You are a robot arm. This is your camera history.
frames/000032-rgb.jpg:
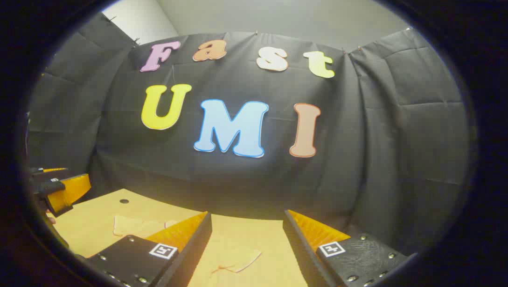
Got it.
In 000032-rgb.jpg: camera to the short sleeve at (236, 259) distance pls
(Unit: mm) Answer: 338mm
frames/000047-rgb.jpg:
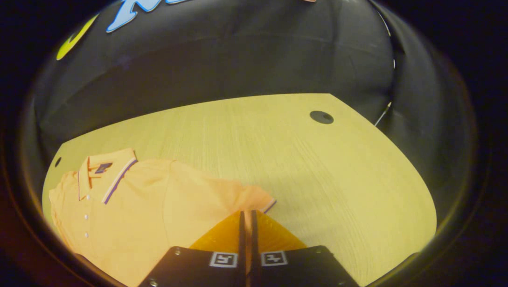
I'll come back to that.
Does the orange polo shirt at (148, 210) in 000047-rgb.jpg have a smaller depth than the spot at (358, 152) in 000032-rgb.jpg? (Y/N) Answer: Y
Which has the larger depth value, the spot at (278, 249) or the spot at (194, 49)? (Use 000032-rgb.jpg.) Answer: the spot at (194, 49)
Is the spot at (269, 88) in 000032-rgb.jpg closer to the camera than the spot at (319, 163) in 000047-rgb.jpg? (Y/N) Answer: N
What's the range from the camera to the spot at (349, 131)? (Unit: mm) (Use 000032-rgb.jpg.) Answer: 712mm
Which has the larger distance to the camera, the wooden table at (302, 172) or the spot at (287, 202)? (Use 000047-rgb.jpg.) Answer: the wooden table at (302, 172)
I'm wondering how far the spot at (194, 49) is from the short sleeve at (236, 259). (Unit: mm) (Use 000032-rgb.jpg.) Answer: 1318mm
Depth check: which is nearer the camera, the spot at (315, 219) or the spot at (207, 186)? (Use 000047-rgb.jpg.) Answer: the spot at (315, 219)
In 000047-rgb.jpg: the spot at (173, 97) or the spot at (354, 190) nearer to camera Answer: the spot at (354, 190)
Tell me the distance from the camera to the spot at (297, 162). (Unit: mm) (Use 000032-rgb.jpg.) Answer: 727mm
